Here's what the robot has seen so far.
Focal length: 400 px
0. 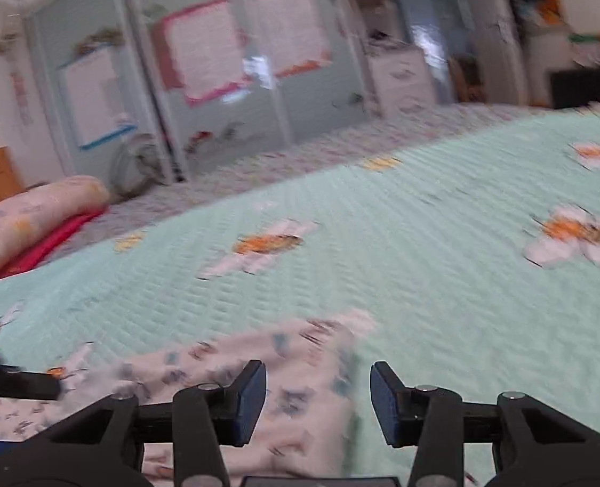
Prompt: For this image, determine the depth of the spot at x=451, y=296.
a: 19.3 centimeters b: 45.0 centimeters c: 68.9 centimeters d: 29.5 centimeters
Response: d

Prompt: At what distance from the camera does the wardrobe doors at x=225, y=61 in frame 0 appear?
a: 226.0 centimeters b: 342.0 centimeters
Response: a

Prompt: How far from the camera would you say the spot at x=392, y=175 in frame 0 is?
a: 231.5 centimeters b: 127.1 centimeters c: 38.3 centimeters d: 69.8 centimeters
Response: d

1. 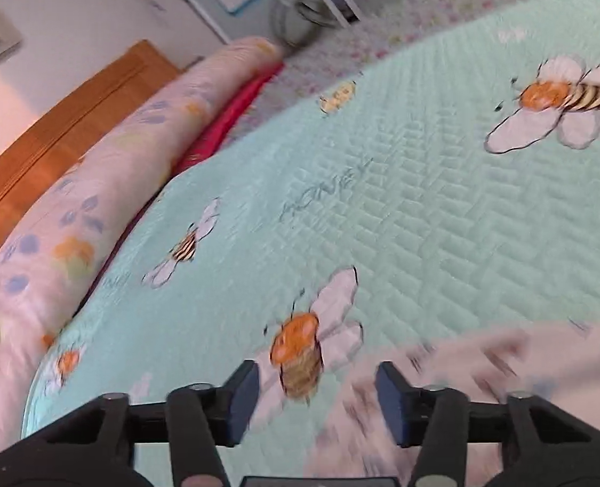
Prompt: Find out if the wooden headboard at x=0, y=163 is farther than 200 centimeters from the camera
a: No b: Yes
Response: a

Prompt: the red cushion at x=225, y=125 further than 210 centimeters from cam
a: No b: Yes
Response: a

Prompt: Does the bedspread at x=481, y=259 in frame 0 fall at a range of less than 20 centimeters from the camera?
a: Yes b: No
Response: b

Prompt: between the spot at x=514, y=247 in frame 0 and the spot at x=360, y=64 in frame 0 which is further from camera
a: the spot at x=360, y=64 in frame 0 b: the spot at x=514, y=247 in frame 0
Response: a

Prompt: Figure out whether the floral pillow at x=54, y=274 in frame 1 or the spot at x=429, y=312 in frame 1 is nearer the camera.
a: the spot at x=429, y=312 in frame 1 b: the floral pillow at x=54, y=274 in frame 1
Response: a

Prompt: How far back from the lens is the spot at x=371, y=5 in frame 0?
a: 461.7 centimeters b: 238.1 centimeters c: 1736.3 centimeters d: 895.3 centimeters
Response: b

